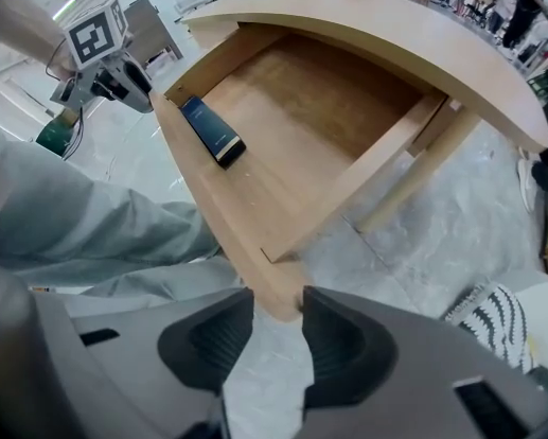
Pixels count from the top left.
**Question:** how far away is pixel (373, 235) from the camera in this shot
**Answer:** 17.5 inches

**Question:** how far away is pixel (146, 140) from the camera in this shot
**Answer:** 30.4 inches

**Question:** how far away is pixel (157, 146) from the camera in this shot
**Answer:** 28.6 inches

